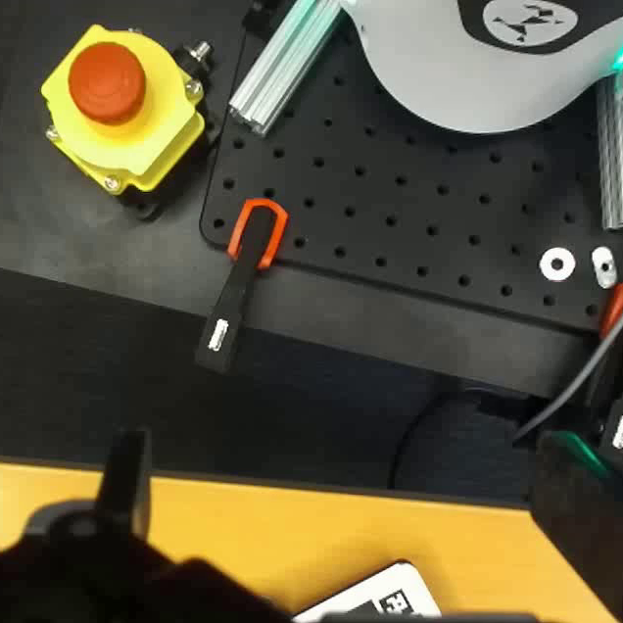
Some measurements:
As far as I can tell, the yellow box is 379mm from the camera.
As far as I can tell, the red button is 352mm from the camera.
Edge to edge, the red button spans 38mm.
